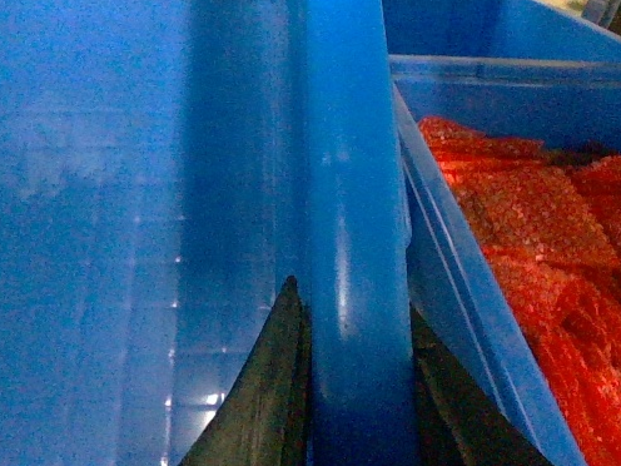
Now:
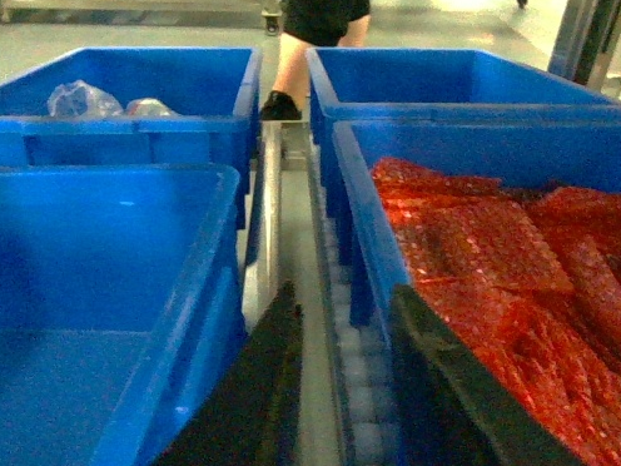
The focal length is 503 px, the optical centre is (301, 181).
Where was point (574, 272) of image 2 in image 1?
[620, 246]
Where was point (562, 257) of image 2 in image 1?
[608, 229]
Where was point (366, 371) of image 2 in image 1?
hidden
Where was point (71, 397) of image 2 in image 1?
hidden
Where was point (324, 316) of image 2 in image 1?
hidden
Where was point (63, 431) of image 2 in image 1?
hidden
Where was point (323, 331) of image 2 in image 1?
hidden
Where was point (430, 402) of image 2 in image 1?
on the gripper
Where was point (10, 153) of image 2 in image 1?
out of view
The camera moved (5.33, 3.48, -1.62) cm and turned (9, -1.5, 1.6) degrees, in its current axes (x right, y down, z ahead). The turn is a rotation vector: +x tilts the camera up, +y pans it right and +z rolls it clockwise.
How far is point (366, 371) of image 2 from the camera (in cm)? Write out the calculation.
Match in image 1: hidden, so can't triangulate
Estimated depth ≈ 44.8 cm
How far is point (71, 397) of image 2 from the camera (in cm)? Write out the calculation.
Match in image 1: hidden, so can't triangulate
Estimated depth ≈ 39.7 cm
